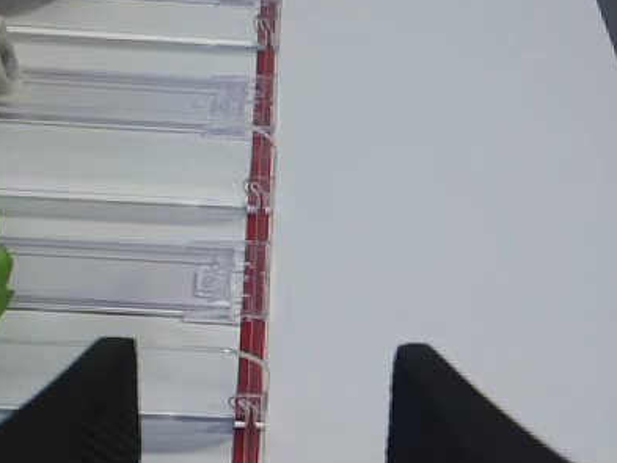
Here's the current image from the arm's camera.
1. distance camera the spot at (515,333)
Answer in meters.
0.338 m
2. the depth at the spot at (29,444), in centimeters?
8.3 cm
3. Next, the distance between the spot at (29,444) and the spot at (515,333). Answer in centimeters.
28.3 cm
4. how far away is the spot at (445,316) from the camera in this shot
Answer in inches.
13.4 in
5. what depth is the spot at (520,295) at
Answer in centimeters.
35.0 cm
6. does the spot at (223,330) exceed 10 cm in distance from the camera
yes
